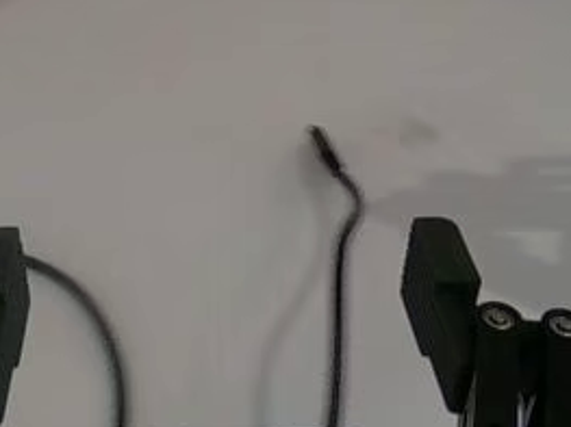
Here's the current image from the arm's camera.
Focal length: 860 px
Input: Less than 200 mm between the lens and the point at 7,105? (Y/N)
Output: N
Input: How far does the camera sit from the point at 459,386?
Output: 152 mm
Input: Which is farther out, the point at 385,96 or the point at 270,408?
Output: the point at 385,96
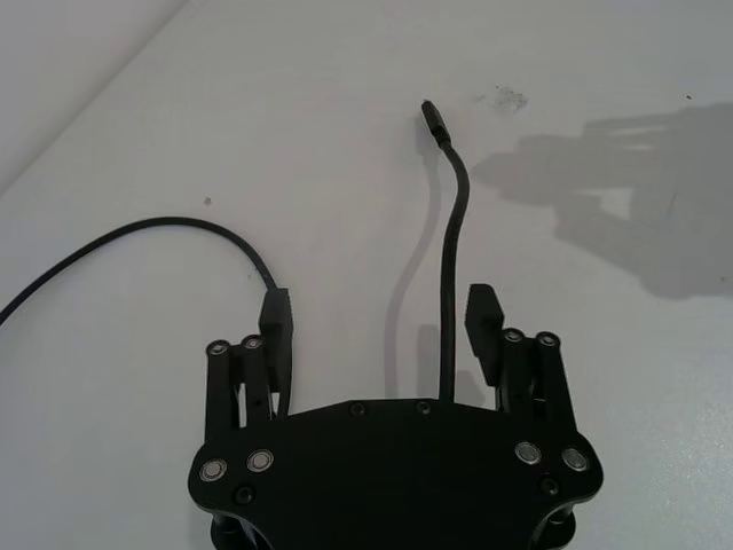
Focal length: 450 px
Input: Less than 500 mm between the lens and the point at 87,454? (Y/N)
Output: Y
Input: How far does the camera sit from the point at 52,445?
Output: 260 mm
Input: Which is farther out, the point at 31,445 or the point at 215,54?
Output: the point at 215,54
